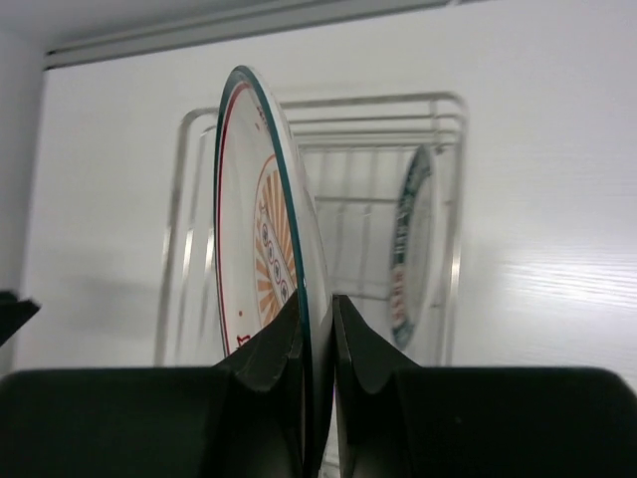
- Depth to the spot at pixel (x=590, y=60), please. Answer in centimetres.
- 38.6 cm
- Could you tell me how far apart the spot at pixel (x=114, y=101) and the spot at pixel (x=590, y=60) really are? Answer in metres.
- 0.662 m
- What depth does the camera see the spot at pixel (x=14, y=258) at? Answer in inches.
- 31.0 in
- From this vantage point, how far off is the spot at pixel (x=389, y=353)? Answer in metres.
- 0.087 m
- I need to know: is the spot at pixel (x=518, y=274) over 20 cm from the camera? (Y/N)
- Y
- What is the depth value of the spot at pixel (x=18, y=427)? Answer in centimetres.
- 3.0 cm
